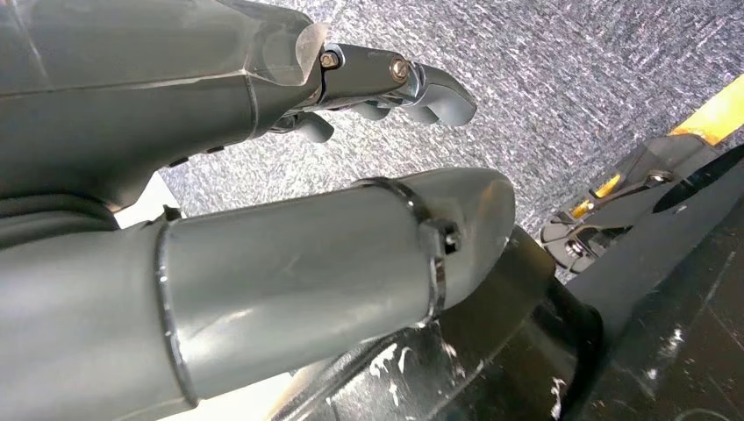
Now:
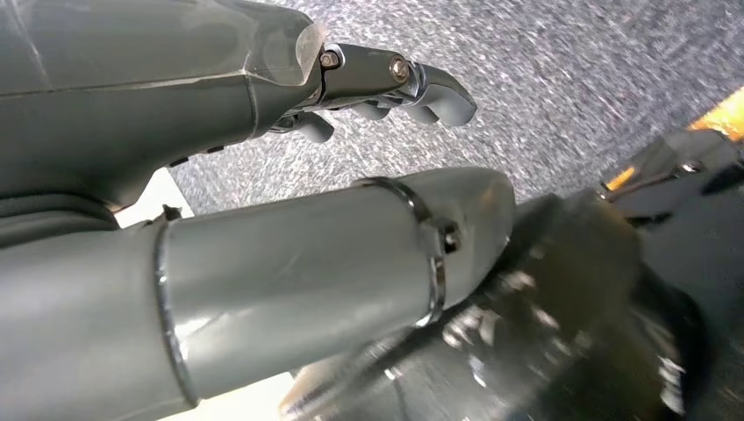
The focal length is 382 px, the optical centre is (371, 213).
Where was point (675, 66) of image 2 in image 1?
[651, 75]
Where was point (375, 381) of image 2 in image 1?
[321, 408]
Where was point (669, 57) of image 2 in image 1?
[645, 67]
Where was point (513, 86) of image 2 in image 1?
[499, 101]
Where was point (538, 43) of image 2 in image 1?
[520, 59]
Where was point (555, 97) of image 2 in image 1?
[540, 110]
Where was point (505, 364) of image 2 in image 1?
[418, 391]
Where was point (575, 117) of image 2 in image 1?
[560, 129]
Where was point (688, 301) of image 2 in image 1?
[597, 324]
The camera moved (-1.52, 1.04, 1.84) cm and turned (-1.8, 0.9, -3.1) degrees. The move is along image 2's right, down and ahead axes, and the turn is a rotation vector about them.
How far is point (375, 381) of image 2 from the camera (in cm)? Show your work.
Same point in image 1: (321, 408)
Lens distortion: small
With the camera's turn undone = (321, 408) rotated by (1.8, -0.9, 3.1) degrees = (306, 390)
Disparity in x = 306 - 375 = -69 px
Pixels from centre = 306 - 371 = -65 px
Depth = (focal length * move right - pixels from centre * move ahead) / disparity = (382 * (-1.52) - (-65) * 1.84) / (-69) = (-580.64 - (-119.6)) / (-69) = -461.04 / (-69) = 6.7 cm
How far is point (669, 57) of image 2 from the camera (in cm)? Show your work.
Same point in image 1: (645, 67)
Lens distortion: small
With the camera's turn undone = (645, 67) rotated by (1.8, -0.9, 3.1) degrees = (647, 70)
Disparity in x = 647 - 669 = -22 px
Pixels from centre = 647 - 371 = 276 px
Depth = (focal length * move right - pixels from centre * move ahead) / disparity = (382 * (-1.52) - 276 * 1.84) / (-22) = (-580.64 - 507.84) / (-22) = -1088.48 / (-22) = 49.5 cm
